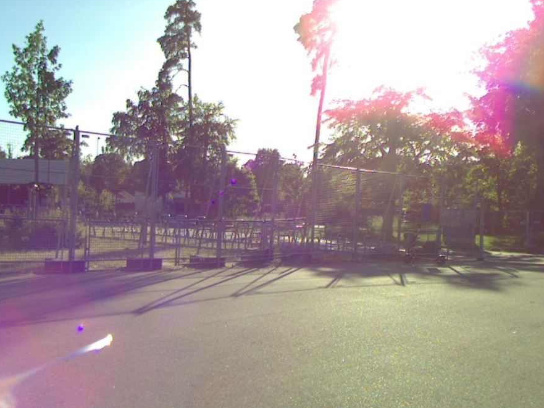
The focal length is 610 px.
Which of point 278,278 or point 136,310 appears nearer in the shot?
point 136,310

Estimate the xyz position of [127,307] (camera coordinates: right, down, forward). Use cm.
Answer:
(-179, 124, 739)

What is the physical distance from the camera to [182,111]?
6374 cm

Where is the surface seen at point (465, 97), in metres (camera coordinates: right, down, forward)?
(13.32, -7.18, 45.62)

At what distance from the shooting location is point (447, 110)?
143 ft

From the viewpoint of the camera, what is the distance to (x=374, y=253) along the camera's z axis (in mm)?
20821

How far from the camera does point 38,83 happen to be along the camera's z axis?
682 inches

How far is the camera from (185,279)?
426 inches

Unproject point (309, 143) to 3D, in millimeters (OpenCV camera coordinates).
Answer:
(2609, -4314, 46634)

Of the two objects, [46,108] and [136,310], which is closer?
[136,310]

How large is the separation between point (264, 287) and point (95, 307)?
342 cm

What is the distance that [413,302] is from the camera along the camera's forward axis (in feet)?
30.9

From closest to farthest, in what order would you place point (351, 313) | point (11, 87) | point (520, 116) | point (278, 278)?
1. point (351, 313)
2. point (278, 278)
3. point (11, 87)
4. point (520, 116)

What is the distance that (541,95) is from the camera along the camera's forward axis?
114 ft

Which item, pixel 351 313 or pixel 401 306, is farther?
pixel 401 306

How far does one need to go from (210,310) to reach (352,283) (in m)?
4.22

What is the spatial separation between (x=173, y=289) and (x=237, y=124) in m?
57.5

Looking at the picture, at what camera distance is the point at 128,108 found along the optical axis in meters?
70.7

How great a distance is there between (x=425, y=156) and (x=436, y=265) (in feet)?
113

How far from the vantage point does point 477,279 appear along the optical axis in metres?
13.3

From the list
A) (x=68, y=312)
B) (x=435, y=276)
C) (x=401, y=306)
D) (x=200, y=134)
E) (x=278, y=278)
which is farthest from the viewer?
(x=200, y=134)

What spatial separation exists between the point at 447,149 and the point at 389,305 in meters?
34.6

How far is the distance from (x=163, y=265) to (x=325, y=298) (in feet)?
17.9
